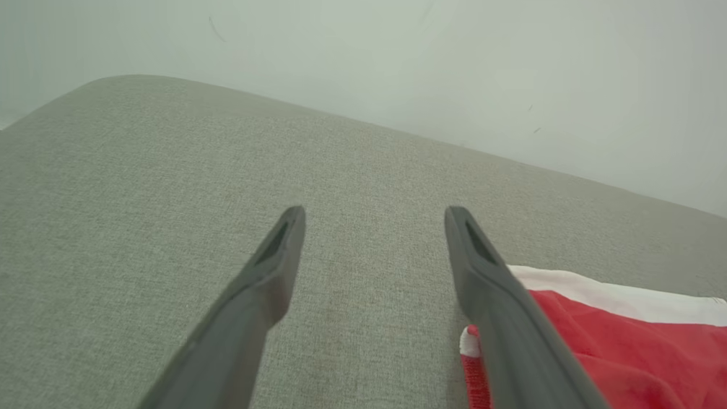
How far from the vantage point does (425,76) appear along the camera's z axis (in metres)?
0.57

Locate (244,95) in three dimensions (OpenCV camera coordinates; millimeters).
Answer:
(-149, -137, 430)

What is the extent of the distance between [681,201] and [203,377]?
3.123ft

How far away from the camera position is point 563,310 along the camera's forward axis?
8.96 inches

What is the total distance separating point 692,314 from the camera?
0.28m

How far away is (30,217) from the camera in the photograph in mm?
226

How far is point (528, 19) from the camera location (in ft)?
1.68

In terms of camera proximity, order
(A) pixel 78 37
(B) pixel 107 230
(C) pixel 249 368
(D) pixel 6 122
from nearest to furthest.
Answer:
(C) pixel 249 368 → (B) pixel 107 230 → (A) pixel 78 37 → (D) pixel 6 122

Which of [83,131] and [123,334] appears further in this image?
[83,131]

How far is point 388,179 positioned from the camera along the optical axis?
34.0 cm

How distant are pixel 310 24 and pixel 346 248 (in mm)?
417

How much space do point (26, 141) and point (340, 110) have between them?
16.58 inches

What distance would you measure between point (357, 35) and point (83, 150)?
401 mm

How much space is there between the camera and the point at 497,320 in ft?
0.23

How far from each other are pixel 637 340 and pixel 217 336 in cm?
26.5

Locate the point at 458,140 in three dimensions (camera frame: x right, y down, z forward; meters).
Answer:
(0.175, -0.119, 0.641)

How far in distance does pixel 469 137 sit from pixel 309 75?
30.8 centimetres

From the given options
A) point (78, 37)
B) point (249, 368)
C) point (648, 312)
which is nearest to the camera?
point (249, 368)

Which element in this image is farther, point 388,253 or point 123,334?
point 388,253

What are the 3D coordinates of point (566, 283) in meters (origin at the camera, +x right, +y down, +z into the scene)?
(0.145, 0.057, 0.250)

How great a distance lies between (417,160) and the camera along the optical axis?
0.39 metres

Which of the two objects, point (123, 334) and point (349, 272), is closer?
point (123, 334)

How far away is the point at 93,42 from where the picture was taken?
55.4cm
